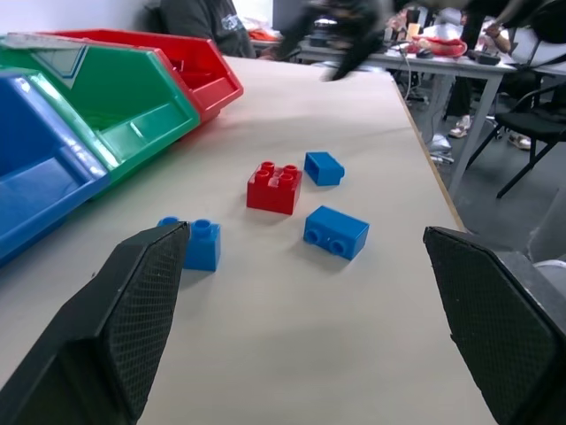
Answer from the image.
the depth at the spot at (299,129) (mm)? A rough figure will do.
Approximately 378 mm

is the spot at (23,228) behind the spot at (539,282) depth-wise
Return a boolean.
True

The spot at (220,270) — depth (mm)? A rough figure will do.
Approximately 181 mm

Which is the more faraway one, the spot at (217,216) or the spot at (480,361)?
The spot at (217,216)

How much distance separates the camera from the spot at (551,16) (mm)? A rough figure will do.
Approximately 316 mm

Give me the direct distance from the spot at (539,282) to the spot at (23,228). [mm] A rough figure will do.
Approximately 178 mm

